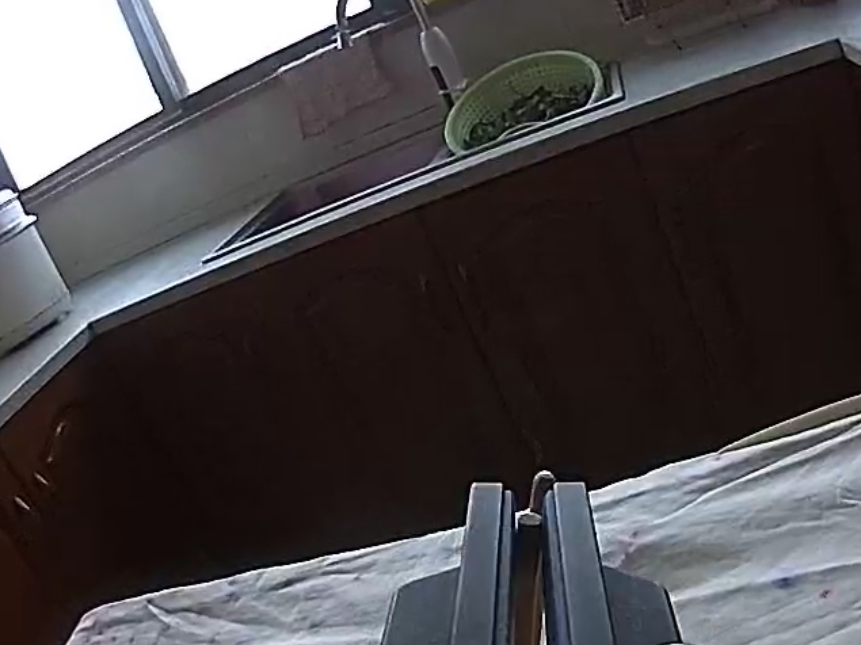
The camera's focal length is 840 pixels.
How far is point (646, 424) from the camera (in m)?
1.397
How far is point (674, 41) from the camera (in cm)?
150.3
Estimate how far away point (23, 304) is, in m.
1.502
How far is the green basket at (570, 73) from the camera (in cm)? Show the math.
True size: about 30.3 cm
Opposite edges: (445, 126), (598, 64)
Size in pixels = sqrt((598 - 445)^2 + (126 - 64)^2) = 165 px
Depth = focal length * true size / size in pixels = 840 * 30.3 / 165 = 154.3 cm
